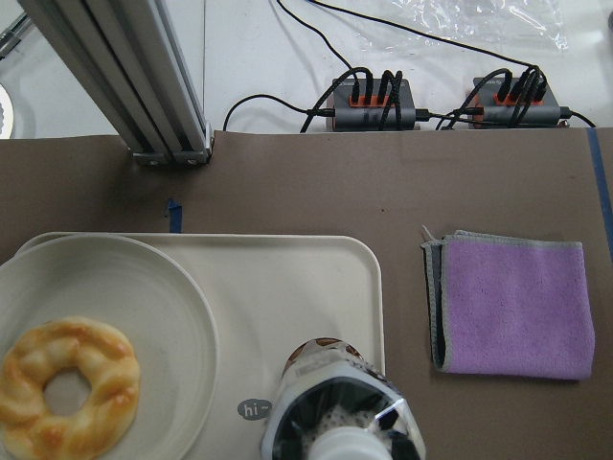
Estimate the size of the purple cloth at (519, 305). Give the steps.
True span ≈ 12.5 cm
Edges: (440, 301), (589, 310)
Span in the image = √((589 - 440)² + (310 - 301)²) = 149 px
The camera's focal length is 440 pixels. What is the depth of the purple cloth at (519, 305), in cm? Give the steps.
Depth = focal length × true span / span in the image = 440 × 12.5 / 149 = 36.9 cm
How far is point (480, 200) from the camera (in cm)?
41.3
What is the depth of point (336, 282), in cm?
38.4
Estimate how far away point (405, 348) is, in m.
0.375
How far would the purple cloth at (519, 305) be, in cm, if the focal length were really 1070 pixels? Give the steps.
Depth = focal length × true span / span in the image = 1070 × 12.5 / 149 = 89.8 cm
